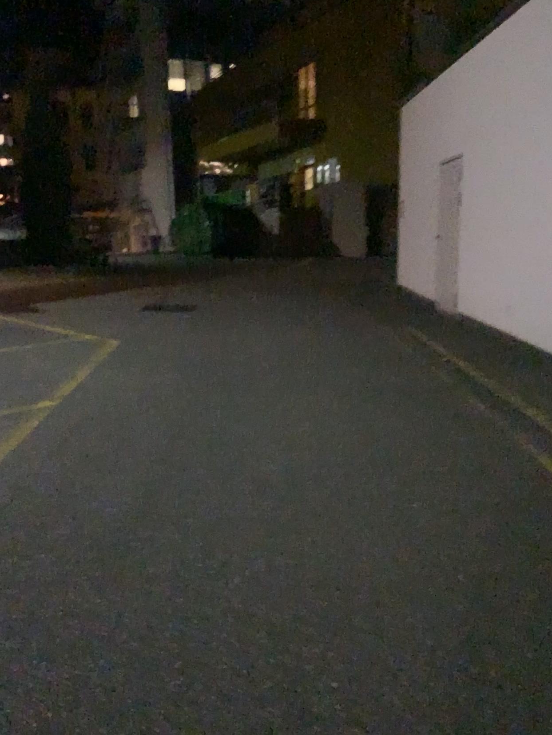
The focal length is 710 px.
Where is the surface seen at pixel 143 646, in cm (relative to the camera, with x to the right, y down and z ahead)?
(-44, 94, 239)

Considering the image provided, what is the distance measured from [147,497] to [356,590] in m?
1.34

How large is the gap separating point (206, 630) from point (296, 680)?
411 millimetres

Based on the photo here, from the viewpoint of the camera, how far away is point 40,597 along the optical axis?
8.86 feet

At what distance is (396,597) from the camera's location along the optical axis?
2.73m

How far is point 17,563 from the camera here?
2.96 m

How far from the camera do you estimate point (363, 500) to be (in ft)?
12.0

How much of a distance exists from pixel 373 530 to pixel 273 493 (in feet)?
2.07

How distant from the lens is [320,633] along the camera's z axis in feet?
8.12

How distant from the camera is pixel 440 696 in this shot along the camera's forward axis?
215cm

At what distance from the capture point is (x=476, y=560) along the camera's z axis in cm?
303

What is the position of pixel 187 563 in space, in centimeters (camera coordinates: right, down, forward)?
(-37, 82, 297)

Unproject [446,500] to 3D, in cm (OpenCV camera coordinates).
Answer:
(88, 69, 365)

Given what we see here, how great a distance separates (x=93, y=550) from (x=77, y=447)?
1444 mm

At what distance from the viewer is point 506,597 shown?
2739 mm

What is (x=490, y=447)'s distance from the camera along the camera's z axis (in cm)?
447
